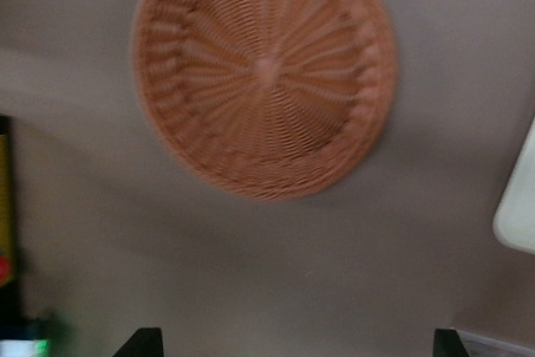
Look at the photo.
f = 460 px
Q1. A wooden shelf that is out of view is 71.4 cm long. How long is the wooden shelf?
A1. The wooden shelf is 71.4 cm long.

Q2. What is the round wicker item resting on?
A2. The round wicker item is resting on a plain greyish surface.

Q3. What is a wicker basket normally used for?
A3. A wicker basket is normally used for holding or serving things such as bread or fruit.

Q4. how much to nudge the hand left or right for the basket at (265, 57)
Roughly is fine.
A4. left 7 centimeters

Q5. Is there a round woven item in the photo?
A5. Yes, there is.

